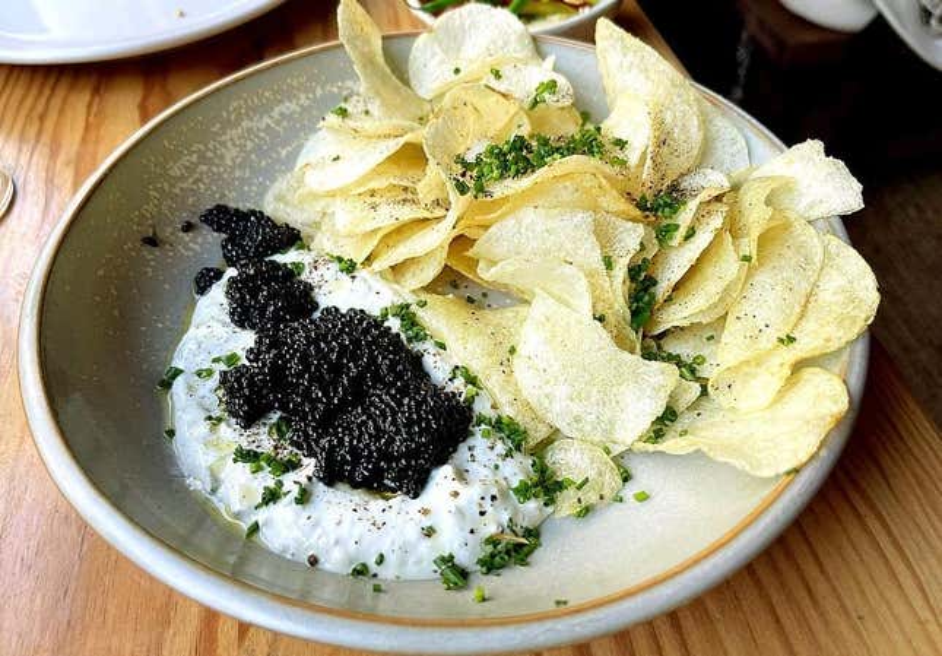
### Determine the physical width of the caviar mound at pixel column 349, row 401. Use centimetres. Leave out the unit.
6.6

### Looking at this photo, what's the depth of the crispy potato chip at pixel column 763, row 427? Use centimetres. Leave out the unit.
35.5

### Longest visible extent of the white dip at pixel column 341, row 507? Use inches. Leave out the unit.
4.3

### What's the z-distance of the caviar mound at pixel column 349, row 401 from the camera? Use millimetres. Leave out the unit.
375

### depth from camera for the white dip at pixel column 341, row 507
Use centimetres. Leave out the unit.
35.3

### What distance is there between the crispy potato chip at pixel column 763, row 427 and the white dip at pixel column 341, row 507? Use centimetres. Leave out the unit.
11.9

